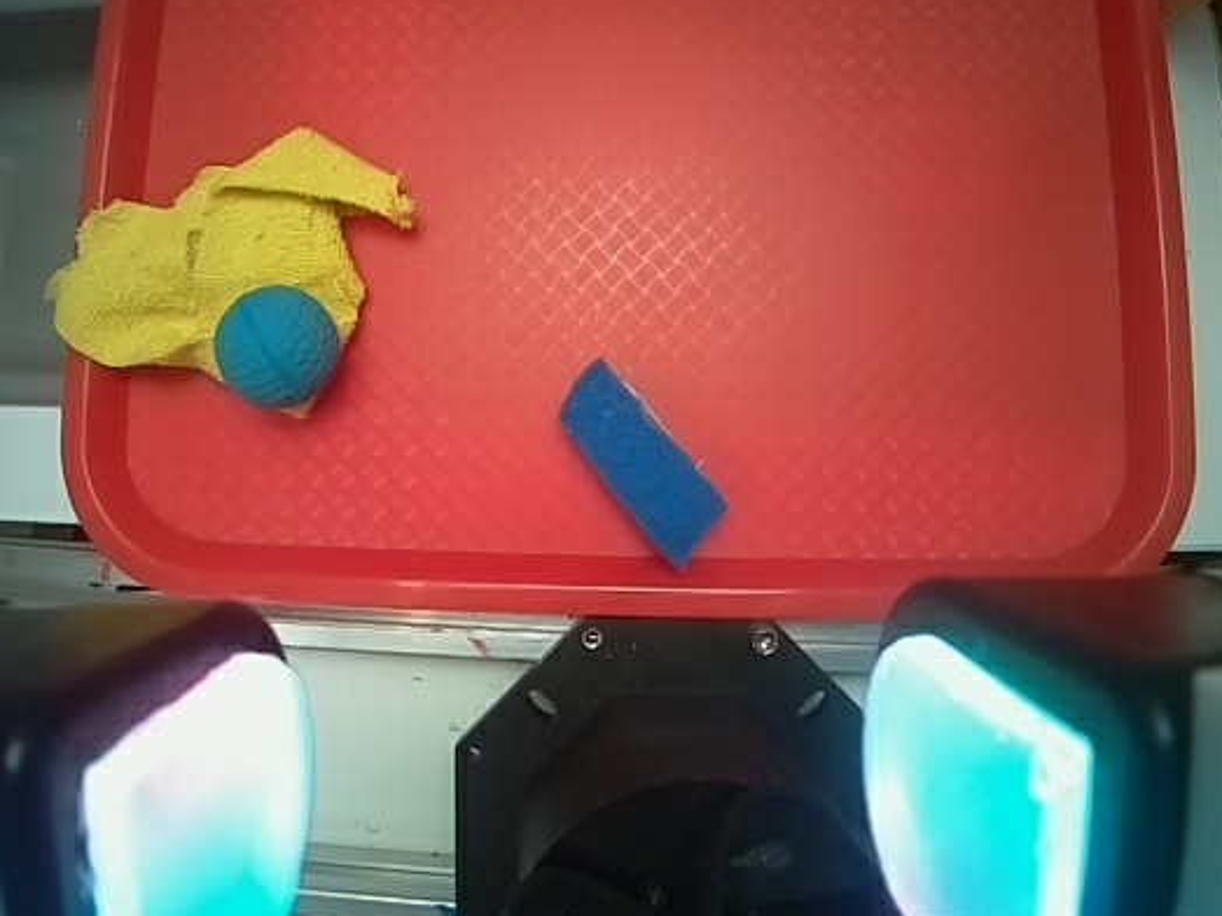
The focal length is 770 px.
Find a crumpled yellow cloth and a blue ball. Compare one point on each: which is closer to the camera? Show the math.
Crumpled yellow cloth: pixel (199, 260), depth ≈ 27.1 cm
Blue ball: pixel (276, 347), depth ≈ 24.0 cm
Depths: 24.0 < 27.1
Closer to the camera: blue ball
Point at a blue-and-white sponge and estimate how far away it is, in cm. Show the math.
Position in the image: (641, 459)
Opposite edges: (574, 384), (704, 540)
Apparent size = √((704 − 574)² + (540 − 384)²) = 203 px
Physical size ≈ 6.9 cm
Distance from the camera = focal length × physical size / apparent size = 770 × 6.9 / 203 = 26.2 cm
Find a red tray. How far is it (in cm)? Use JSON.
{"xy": [903, 80], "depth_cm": 29.1}
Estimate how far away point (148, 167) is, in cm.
29.5
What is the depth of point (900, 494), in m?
0.277
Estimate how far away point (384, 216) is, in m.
0.271
